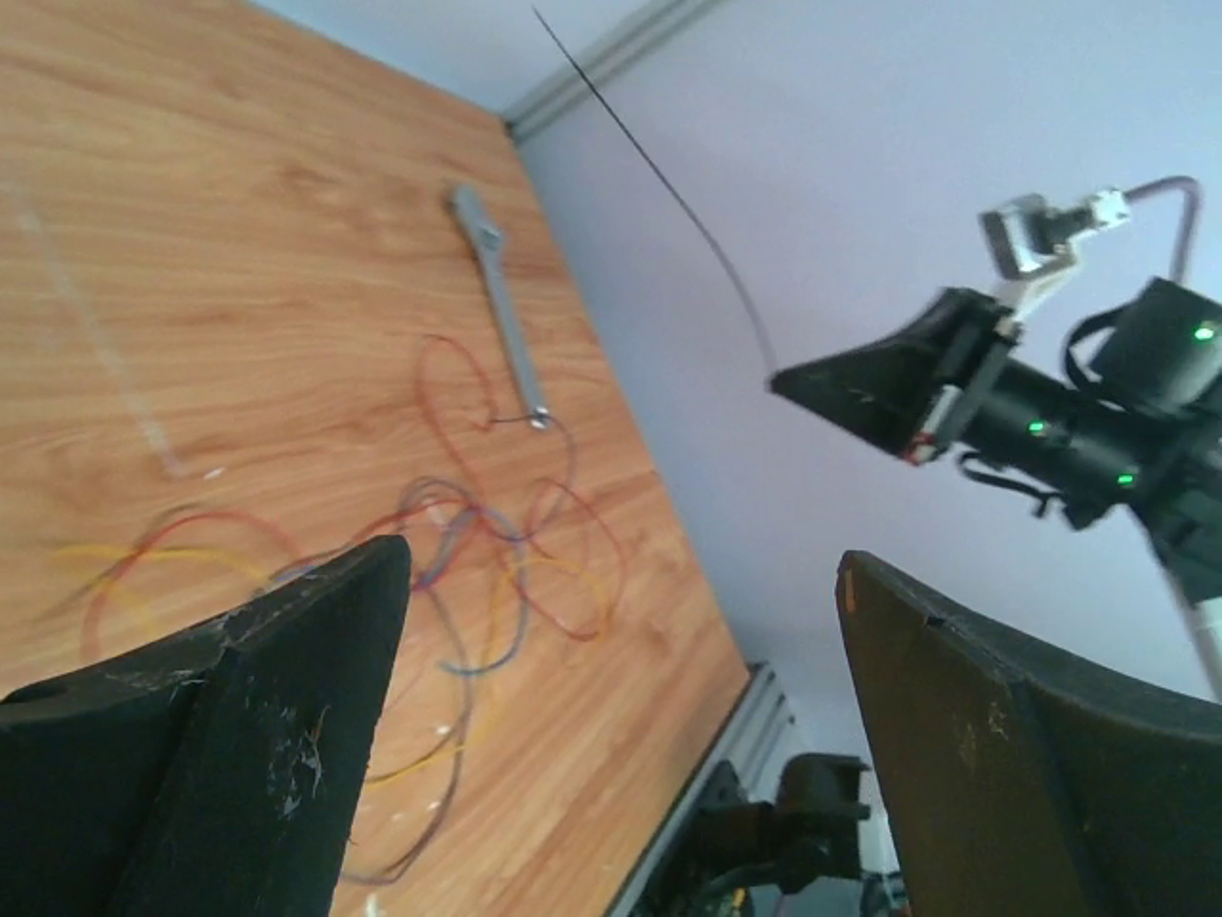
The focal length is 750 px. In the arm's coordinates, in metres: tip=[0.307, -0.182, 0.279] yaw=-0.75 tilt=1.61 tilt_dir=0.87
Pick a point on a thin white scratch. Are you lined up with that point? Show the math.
Thin white scratch: at (27, 218)
Spot straight below the gripper: (42, 817)
Gap right in the image ~ -0.136 m
Gap up in the image ~ 0.234 m
Image right, in the arm's axes = (cos(yaw), sin(yaw)) = (cos(-0.75), sin(-0.75)) = (0.732, -0.682)
Image up, in the arm's axes = (-sin(yaw), cos(yaw)) = (0.682, 0.732)
Move = gap right * image right + gap up * image up = -0.136 * (0.732, -0.682) + 0.234 * (0.682, 0.732) = (0.060, 0.264) m
Goal = tip + move = (0.307, -0.182) + (0.060, 0.264) = (0.367, 0.082) m
Length of the move = sqrt(0.060**2 + 0.264**2) = 0.271 m
Lined up (within 0.02 m)? 0.271 >= 0.02, so no
